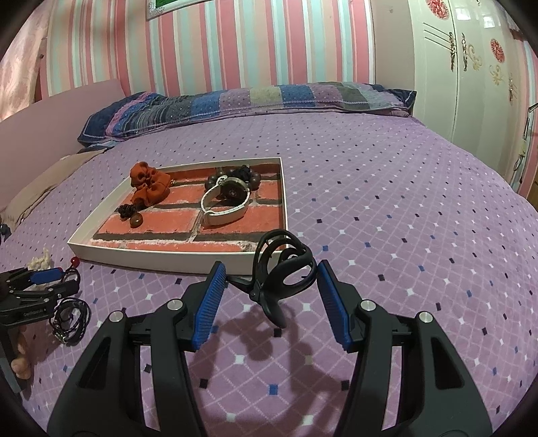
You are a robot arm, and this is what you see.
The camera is 6.7in above the bed.
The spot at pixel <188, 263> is 0.8in above the bed.
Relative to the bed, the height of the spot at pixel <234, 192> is 0.8in.
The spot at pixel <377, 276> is 0.0in above the bed.
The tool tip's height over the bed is 2.5in.
